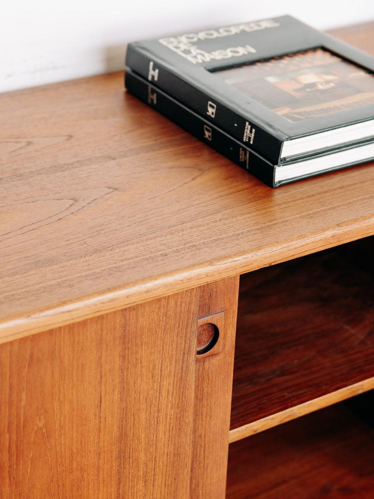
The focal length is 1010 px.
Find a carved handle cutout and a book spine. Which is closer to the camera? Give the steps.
Carved handle cutout: at (210, 335), depth ~ 114.6 cm
Book spine: at (205, 104), depth ~ 126.3 cm
Compare the depths: 114.6 < 126.3
Closer to the camera: carved handle cutout
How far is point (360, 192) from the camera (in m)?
1.192
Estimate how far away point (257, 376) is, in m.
1.323
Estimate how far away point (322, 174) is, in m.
1.231
